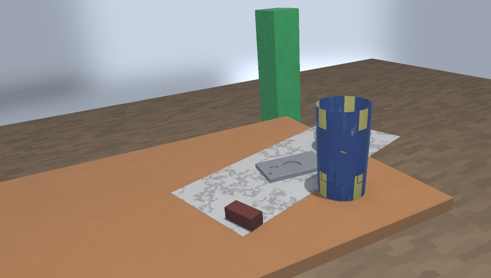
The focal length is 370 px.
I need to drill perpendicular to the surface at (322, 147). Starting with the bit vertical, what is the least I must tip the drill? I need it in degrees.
Around 88°

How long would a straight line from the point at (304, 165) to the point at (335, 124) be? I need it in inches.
Around 8.2in

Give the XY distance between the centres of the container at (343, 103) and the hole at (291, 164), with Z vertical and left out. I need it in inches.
Around 5.4in

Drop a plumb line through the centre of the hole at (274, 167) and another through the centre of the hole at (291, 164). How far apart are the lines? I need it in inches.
Around 1.7in

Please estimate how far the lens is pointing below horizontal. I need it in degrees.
Around 22°

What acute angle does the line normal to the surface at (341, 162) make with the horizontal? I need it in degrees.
Around 2°

